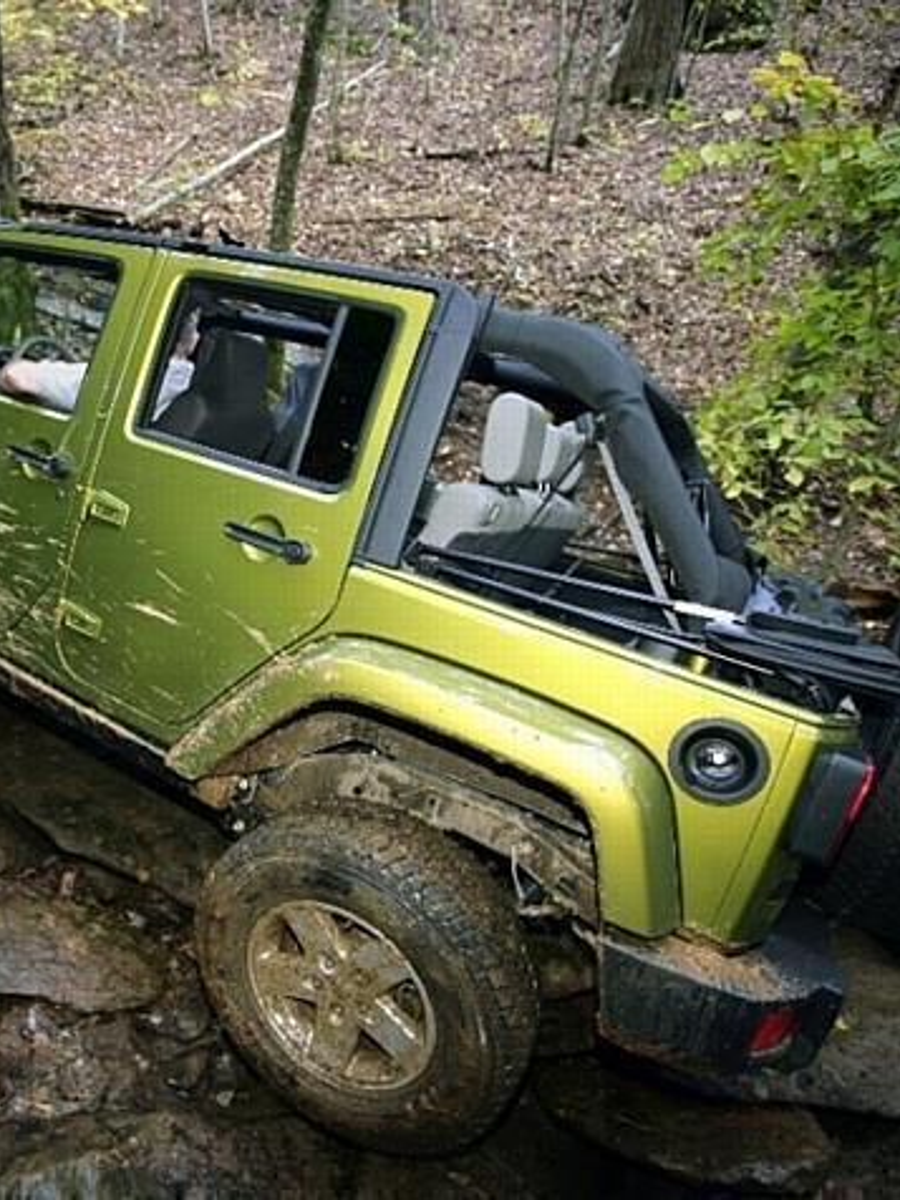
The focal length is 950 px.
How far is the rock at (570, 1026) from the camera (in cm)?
305.7
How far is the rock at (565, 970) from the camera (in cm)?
313.9
